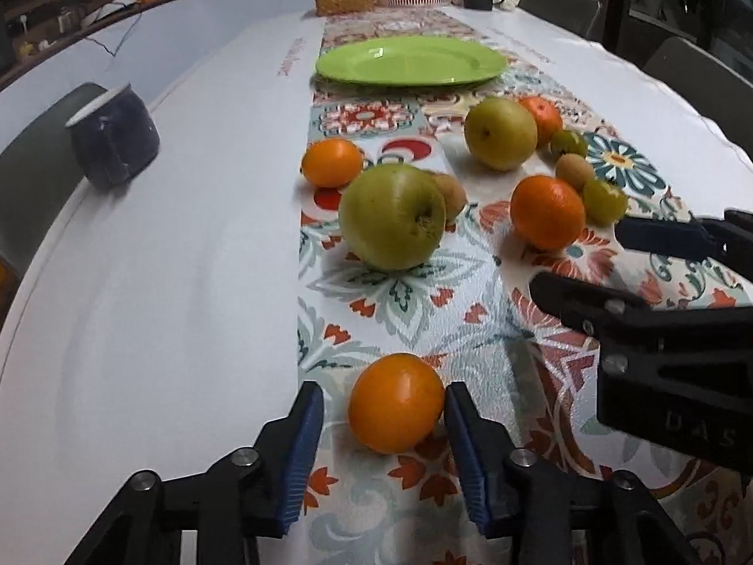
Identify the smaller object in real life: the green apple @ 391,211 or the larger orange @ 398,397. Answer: The larger orange
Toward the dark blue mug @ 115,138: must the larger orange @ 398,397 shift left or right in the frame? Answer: Left
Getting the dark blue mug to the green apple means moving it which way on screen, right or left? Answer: Right
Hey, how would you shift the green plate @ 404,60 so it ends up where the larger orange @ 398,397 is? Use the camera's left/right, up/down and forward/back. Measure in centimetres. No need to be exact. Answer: Left: 2 cm, then down: 32 cm, then back: 26 cm
